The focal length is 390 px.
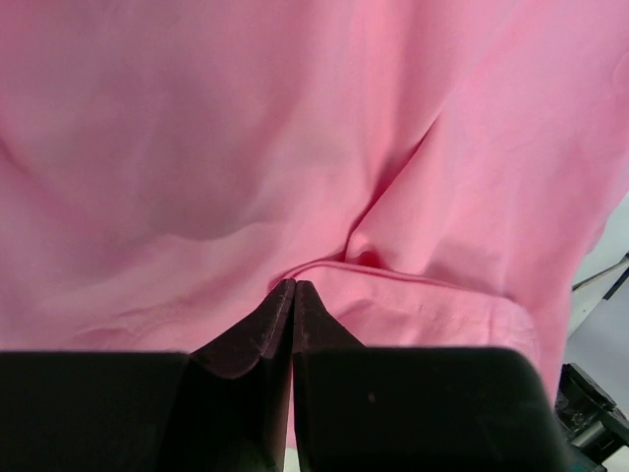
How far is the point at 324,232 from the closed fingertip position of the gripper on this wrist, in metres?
0.06

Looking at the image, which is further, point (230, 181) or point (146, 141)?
point (230, 181)

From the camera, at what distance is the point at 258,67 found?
5.35 inches

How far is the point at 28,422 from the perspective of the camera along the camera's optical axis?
30 mm

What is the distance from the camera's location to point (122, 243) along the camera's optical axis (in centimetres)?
15.0

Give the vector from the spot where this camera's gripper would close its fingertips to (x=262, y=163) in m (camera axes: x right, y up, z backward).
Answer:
(-0.014, 0.049, -0.009)

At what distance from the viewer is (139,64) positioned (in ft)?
0.39

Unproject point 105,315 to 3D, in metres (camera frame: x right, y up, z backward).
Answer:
(-0.089, -0.032, -0.165)

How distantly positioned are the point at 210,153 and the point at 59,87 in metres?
0.05

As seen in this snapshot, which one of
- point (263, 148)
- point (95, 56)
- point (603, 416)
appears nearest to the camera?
point (95, 56)

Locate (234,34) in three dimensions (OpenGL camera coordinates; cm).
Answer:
(-2.5, 6.8, -12.5)

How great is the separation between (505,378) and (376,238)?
0.581ft

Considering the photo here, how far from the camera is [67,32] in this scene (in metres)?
0.10

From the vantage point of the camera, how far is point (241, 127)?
145mm

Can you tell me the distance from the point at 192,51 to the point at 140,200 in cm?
5.6

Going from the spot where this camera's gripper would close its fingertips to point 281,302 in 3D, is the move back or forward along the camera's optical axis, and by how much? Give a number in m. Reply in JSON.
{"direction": "back", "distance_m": 0.035}

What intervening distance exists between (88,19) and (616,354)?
0.87 m

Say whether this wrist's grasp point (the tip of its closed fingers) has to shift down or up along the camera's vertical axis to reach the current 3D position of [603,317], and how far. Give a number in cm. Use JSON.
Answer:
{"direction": "down", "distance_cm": 11.6}

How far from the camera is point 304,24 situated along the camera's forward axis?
13.2 cm

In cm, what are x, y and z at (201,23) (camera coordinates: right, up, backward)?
(-3.4, 6.8, -11.8)

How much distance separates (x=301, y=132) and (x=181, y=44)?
0.183ft

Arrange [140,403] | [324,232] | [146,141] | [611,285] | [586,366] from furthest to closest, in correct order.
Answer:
[586,366]
[611,285]
[324,232]
[146,141]
[140,403]

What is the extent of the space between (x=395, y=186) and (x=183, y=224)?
0.10 meters

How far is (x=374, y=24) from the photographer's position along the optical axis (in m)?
0.15

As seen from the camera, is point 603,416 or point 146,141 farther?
point 603,416

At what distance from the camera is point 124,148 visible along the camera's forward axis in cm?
13.0
